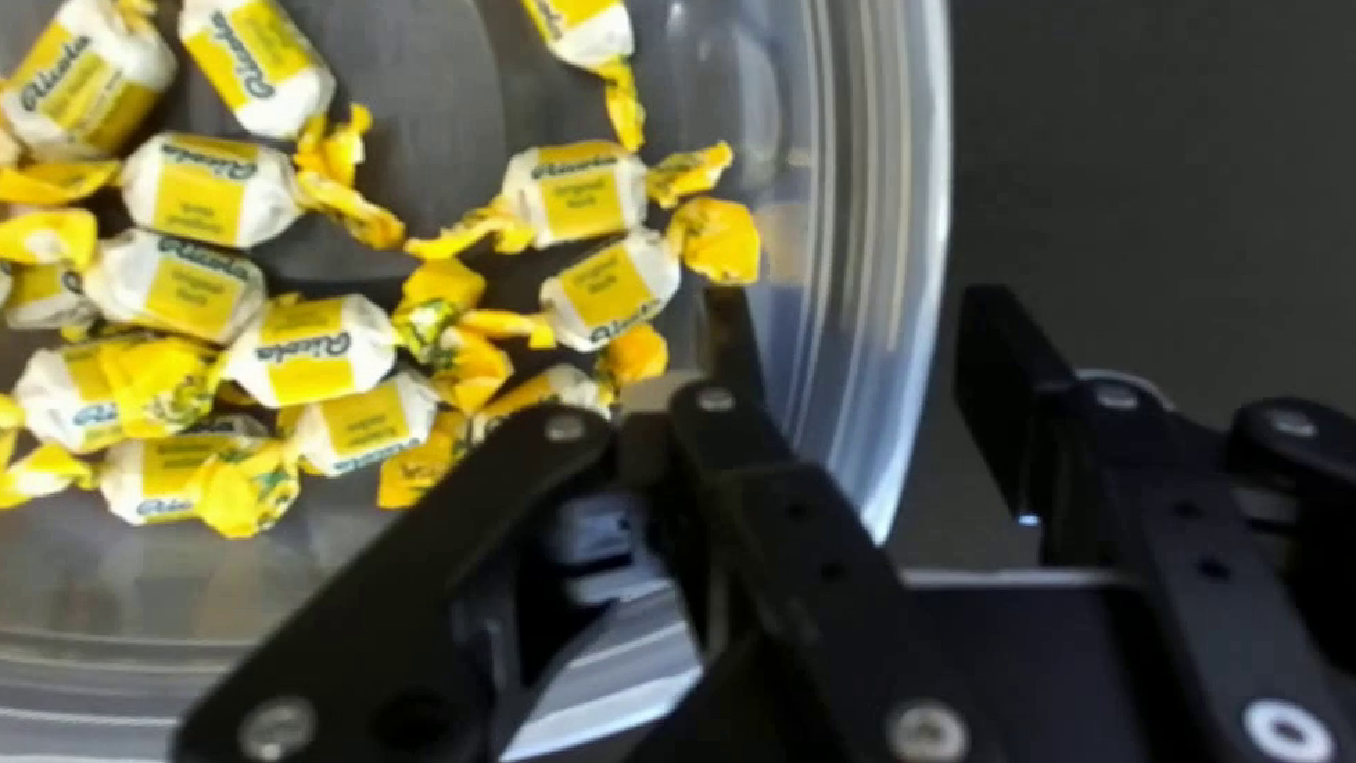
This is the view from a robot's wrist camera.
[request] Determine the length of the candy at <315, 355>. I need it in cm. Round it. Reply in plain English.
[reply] The actual length of the candy at <315, 355> is close to 3 cm.
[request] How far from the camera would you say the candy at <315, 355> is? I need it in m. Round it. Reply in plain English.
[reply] From the lens, the candy at <315, 355> is about 0.17 m away.
